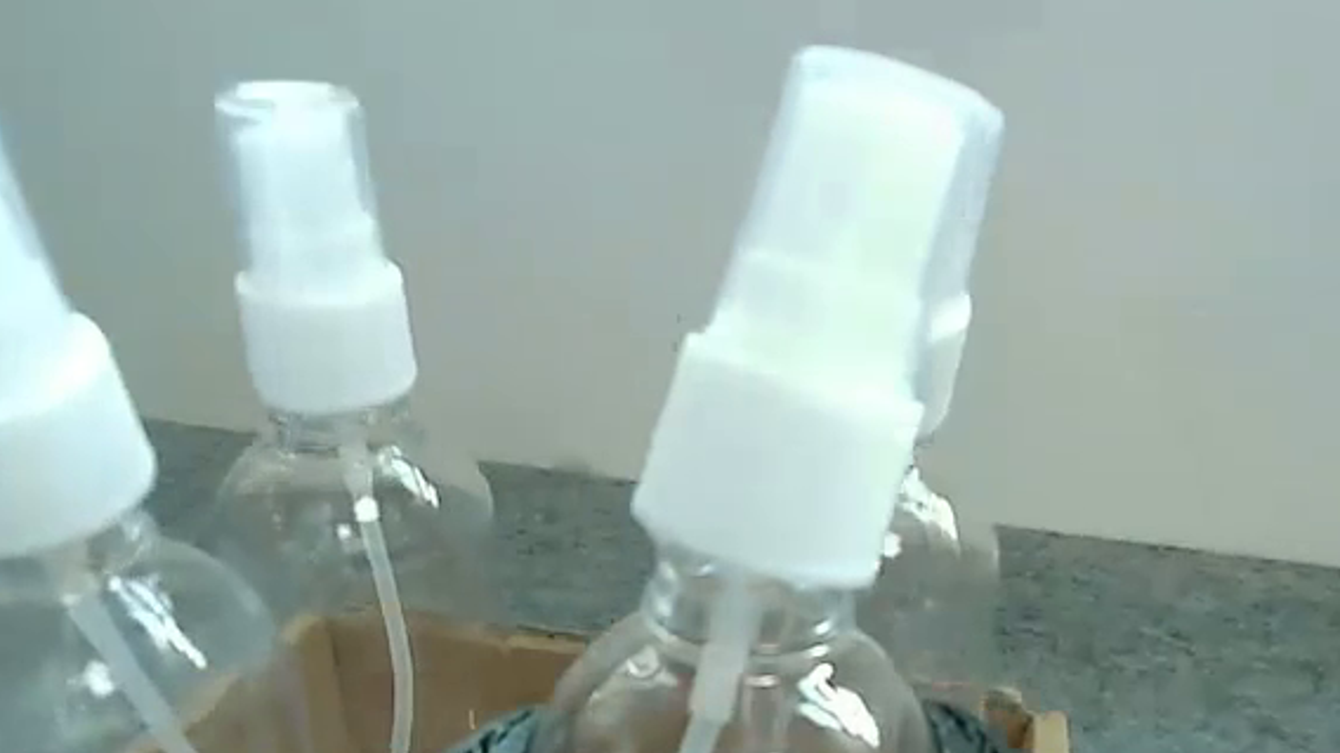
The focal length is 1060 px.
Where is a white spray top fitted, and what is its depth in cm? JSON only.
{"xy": [322, 291], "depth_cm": 14.1}
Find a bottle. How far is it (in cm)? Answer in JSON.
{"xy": [357, 522], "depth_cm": 15.8}
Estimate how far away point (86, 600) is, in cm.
11.3
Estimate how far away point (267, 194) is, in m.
0.136
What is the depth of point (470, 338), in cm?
37.5
